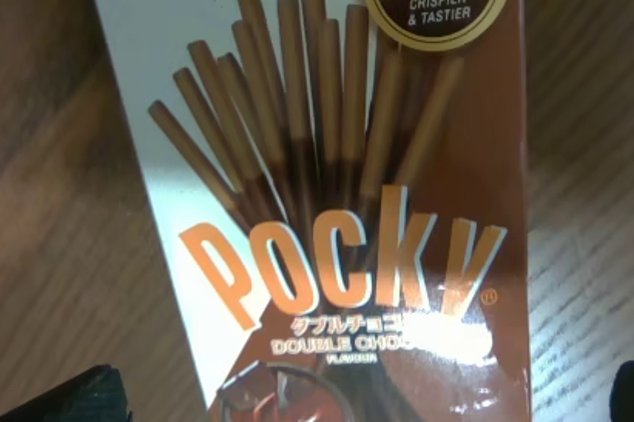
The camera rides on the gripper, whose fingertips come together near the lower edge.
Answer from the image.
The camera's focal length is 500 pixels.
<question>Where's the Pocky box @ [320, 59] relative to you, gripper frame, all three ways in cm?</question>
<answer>The move is 0.7 cm left, 6.0 cm up and 2.0 cm forward.</answer>
